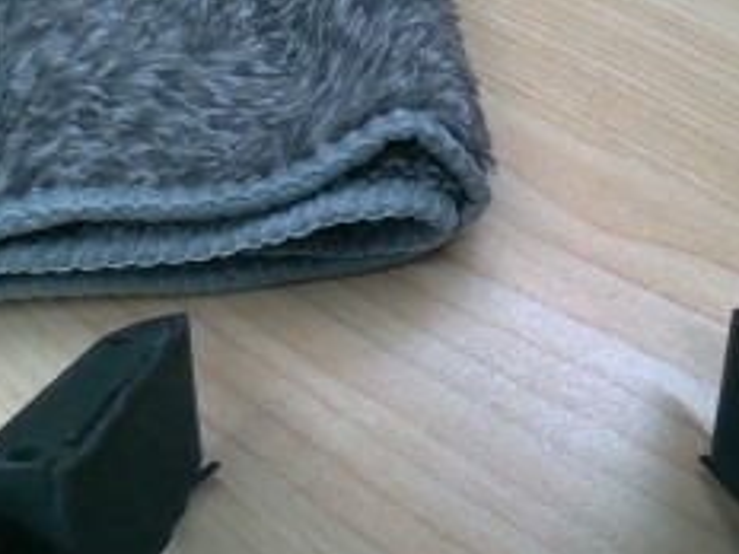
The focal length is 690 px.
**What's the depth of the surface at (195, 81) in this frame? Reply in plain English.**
In camera coordinates, the surface at (195, 81) has a depth of 13.4 centimeters.

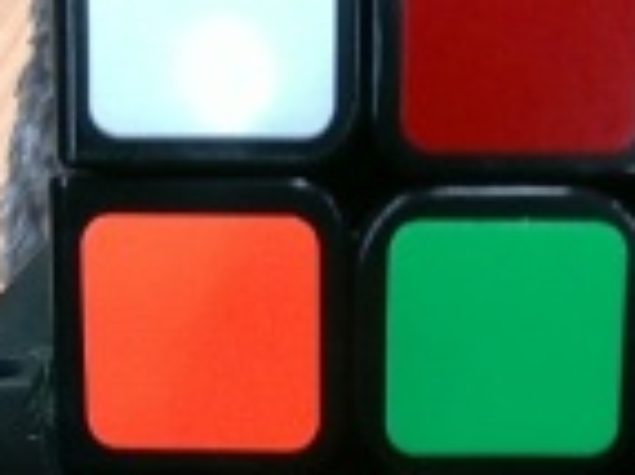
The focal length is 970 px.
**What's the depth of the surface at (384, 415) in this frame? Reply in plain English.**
In camera coordinates, the surface at (384, 415) has a depth of 7.0 centimeters.

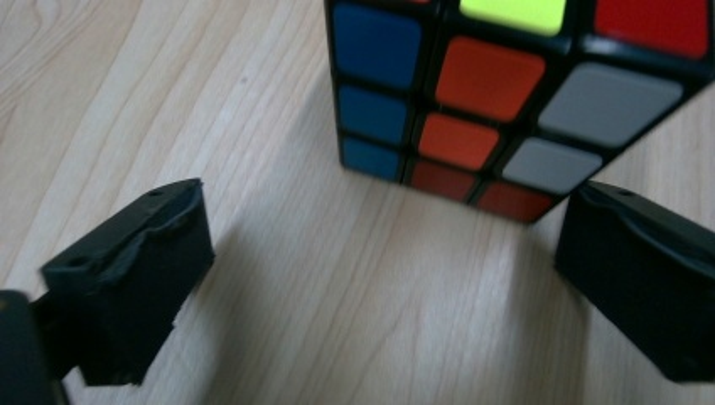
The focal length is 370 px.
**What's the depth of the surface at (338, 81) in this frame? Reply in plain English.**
In camera coordinates, the surface at (338, 81) has a depth of 6.8 centimeters.

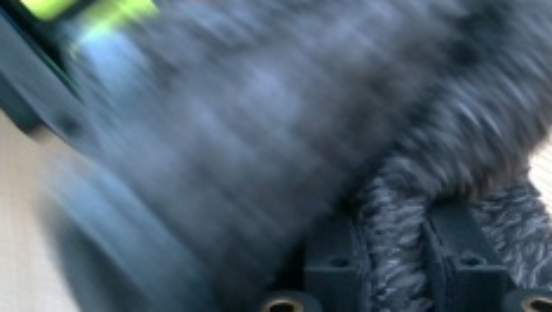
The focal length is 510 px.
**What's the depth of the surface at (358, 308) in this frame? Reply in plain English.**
In camera coordinates, the surface at (358, 308) has a depth of 7.4 centimeters.

